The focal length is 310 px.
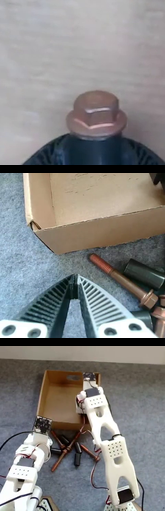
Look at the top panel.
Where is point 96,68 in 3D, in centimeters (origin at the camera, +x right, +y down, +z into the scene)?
(0.6, -0.6, 13.1)

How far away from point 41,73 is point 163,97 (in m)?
0.05

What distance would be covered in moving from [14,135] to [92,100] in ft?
0.16

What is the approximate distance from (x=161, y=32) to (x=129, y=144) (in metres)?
0.05

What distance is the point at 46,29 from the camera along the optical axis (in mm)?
132

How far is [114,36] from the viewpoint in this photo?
0.418 ft

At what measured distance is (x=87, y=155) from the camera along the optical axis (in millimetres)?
108

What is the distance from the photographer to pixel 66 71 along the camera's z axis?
0.13m

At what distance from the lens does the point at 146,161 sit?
0.11m

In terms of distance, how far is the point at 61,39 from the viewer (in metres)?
0.13

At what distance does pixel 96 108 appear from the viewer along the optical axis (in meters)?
0.10

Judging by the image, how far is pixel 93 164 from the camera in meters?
0.11

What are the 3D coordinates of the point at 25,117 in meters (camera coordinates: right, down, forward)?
(-0.024, 0.015, 0.137)

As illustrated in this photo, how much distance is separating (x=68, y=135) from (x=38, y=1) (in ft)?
0.19

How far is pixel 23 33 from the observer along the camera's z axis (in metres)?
0.13

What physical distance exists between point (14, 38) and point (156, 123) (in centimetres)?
7.0

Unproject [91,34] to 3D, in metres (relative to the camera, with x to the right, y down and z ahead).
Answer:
(0.004, -0.020, 0.129)

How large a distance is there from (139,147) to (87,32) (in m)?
0.05
